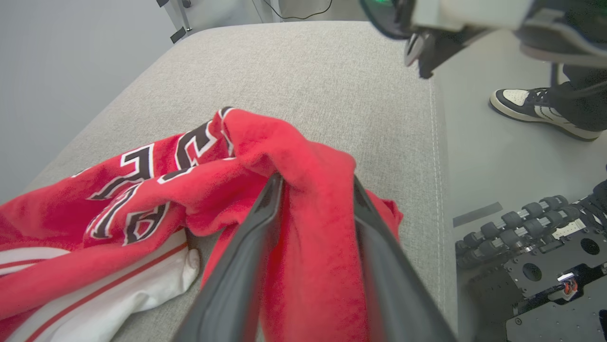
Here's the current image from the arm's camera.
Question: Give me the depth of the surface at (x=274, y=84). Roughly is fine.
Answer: Seen from the camera, the surface at (x=274, y=84) lies at a depth of 13 inches.

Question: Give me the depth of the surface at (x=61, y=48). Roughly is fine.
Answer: Seen from the camera, the surface at (x=61, y=48) lies at a depth of 17 inches.

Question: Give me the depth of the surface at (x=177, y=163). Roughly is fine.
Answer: Seen from the camera, the surface at (x=177, y=163) lies at a depth of 7 inches.

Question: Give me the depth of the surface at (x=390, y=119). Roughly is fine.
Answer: Seen from the camera, the surface at (x=390, y=119) lies at a depth of 10 inches.

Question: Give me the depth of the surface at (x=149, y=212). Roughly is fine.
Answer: Seen from the camera, the surface at (x=149, y=212) lies at a depth of 7 inches.

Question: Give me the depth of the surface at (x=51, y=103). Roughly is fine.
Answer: Seen from the camera, the surface at (x=51, y=103) lies at a depth of 17 inches.

